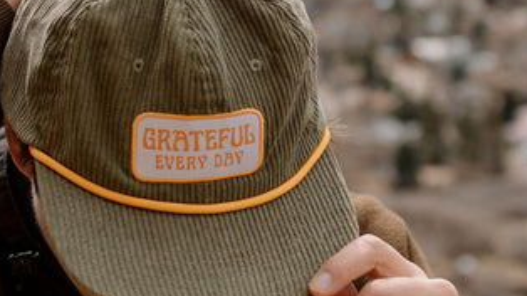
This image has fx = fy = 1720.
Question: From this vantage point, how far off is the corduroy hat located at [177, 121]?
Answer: I'd say 95.7 cm.

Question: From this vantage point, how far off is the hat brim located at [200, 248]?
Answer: I'd say 97.2 cm.

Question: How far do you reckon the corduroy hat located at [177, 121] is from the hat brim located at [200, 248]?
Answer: That's roughly 7.3 cm.

